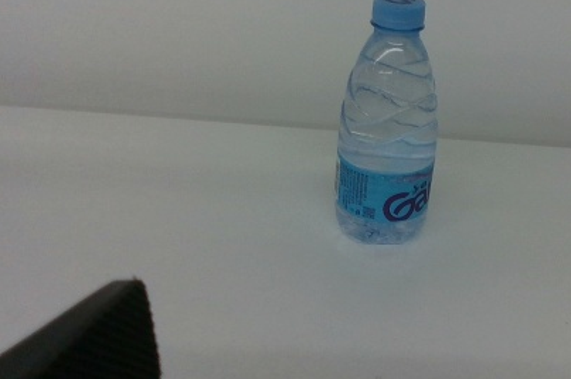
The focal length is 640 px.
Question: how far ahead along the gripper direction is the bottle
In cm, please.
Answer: 27.0 cm

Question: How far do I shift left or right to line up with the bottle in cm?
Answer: left: 0.3 cm

